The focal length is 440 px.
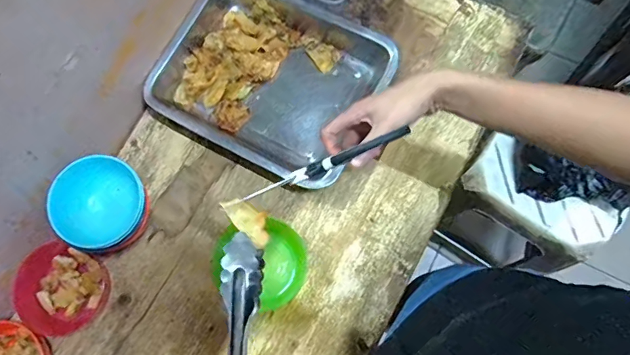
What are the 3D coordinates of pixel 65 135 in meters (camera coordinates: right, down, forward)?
(-0.298, -0.050, 0.509)

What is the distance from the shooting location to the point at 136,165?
62.0 centimetres

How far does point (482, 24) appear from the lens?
2.256ft

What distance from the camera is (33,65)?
420 mm

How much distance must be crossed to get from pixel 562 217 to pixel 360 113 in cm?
62.2

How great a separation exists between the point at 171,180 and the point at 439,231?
824 millimetres

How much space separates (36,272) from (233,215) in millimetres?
304

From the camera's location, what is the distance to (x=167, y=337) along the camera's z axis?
55.7 cm

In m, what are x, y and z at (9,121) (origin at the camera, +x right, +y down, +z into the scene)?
(-0.307, -0.057, 0.424)

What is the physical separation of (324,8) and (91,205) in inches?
16.30

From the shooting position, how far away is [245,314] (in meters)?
0.403

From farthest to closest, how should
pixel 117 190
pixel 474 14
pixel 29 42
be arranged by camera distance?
pixel 474 14
pixel 117 190
pixel 29 42

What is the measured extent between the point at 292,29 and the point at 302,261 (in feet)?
1.132

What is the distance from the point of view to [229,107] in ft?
2.088

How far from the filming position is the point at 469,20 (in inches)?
27.22

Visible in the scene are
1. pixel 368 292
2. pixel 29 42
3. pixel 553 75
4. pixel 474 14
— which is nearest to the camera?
pixel 29 42

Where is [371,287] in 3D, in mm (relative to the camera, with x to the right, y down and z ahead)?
(73, 144, 586)

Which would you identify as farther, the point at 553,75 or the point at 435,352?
the point at 553,75

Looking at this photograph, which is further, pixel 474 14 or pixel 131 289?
pixel 474 14

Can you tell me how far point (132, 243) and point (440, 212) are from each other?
42.0 cm

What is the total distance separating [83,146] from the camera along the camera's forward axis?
538 millimetres

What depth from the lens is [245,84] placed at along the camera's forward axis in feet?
2.103
